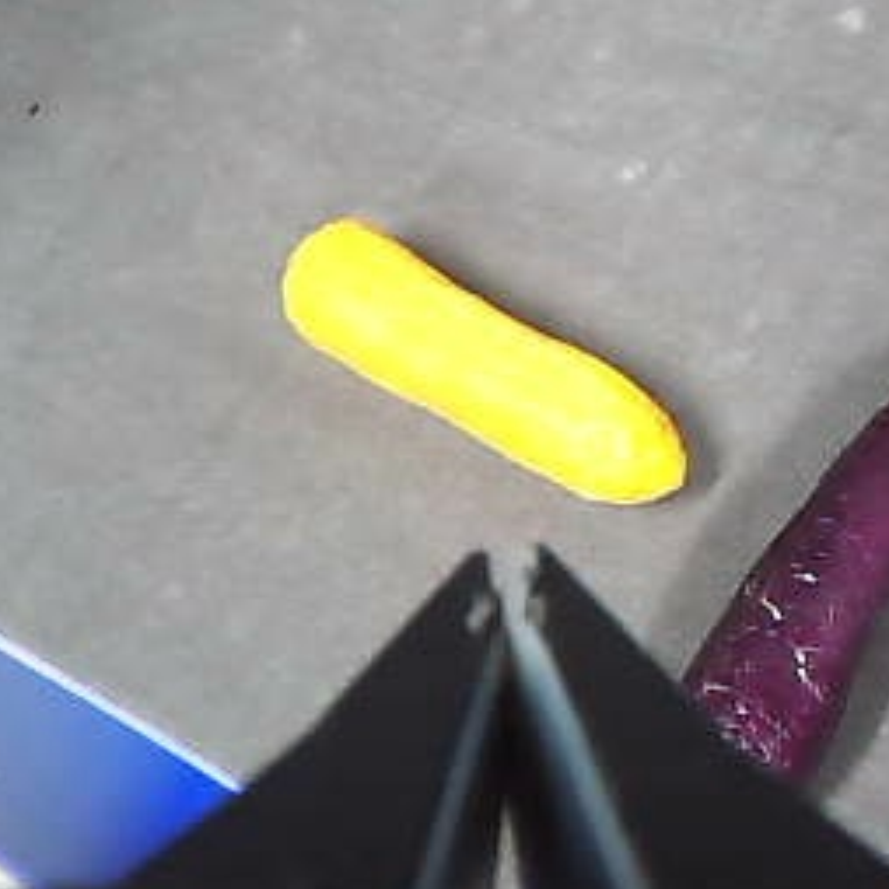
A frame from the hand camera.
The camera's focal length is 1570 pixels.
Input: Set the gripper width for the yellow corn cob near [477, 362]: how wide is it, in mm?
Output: ~34 mm.
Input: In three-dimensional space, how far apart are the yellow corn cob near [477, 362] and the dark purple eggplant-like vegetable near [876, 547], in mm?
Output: ~116 mm.
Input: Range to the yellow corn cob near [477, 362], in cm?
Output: ~42.9 cm.
